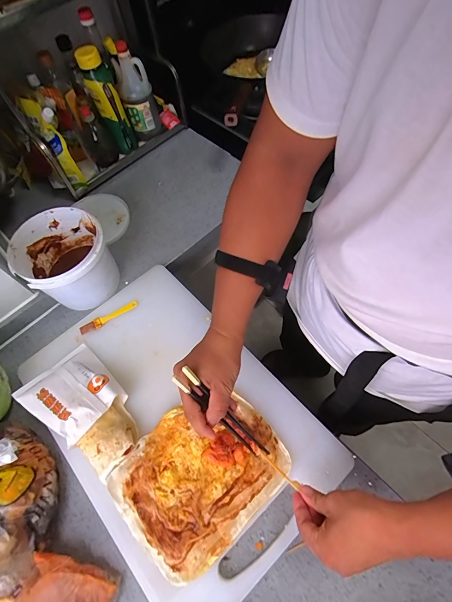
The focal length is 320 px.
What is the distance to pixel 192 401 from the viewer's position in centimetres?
41.4

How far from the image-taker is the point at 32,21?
61.3cm

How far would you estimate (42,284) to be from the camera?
0.56m

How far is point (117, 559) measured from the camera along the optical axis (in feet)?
1.57

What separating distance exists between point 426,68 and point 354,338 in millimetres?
278

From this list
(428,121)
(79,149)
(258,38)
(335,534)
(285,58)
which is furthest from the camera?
(258,38)

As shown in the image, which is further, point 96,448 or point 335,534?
point 96,448

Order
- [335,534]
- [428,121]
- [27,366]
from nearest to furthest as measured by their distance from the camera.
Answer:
[428,121] < [335,534] < [27,366]

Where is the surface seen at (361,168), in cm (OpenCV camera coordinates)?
(11.9, -11.6, 27.7)

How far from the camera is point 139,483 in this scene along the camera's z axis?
50.7cm

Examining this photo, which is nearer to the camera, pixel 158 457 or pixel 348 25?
pixel 348 25

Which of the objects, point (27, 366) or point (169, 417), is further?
point (27, 366)

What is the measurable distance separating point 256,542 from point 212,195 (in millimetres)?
720

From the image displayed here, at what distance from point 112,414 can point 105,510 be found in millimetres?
142

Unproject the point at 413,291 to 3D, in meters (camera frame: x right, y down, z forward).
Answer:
(0.173, -0.009, 0.291)

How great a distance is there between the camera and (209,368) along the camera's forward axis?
1.374 ft

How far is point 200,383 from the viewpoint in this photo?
0.41 meters

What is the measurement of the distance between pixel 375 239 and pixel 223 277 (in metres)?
0.20

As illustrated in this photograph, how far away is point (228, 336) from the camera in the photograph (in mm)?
432

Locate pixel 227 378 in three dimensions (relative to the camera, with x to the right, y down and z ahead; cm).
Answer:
(0.2, 10.5, 42.6)

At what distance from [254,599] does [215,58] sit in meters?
1.24

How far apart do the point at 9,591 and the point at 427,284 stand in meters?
0.63

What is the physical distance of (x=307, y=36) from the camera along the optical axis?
0.27 metres
